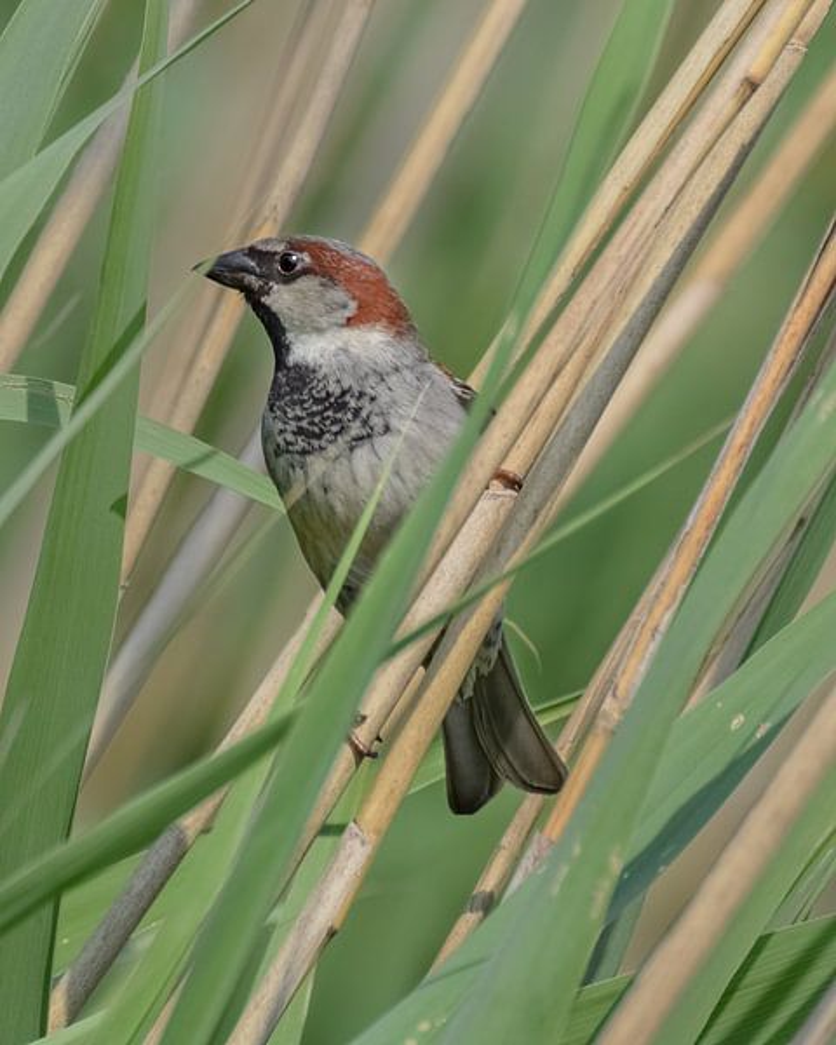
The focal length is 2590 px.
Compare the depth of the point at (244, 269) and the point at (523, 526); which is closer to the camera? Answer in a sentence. Weighing the point at (244, 269) against the point at (523, 526) for camera distance, the nearer is the point at (523, 526).
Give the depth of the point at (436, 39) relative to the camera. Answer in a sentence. Along the camera's viewing axis, the point at (436, 39) is 727 millimetres out.
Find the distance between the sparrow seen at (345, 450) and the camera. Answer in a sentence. The sparrow seen at (345, 450) appears at a camera distance of 664 millimetres.
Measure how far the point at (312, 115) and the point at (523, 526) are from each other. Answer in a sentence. The vector from the point at (312, 115) to the point at (523, 526) has a length of 144 millimetres.
